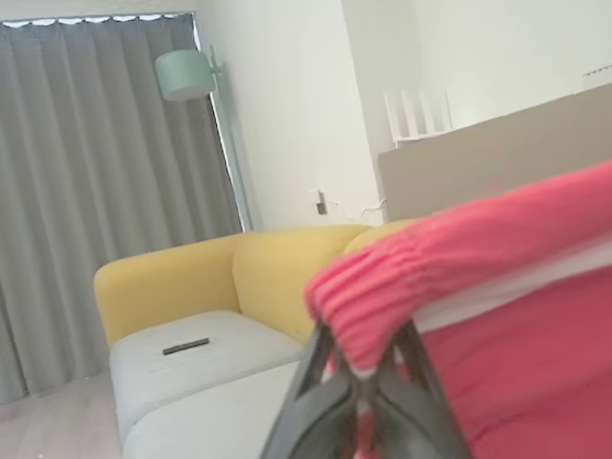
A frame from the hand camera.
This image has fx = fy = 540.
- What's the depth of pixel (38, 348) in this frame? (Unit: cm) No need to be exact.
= 326
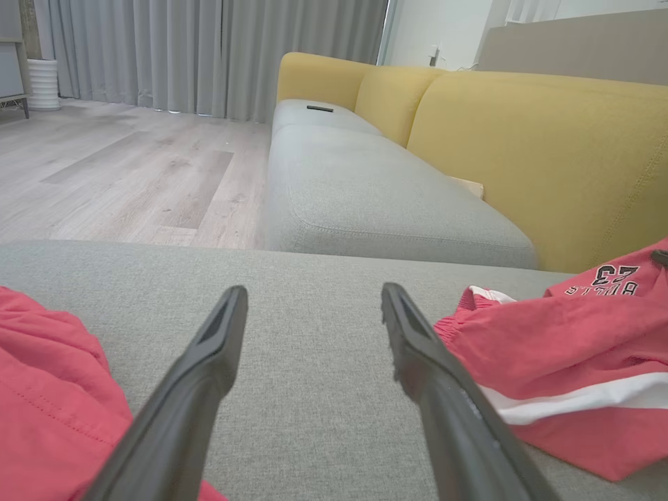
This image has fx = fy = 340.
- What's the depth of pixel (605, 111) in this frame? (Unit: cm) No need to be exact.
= 71
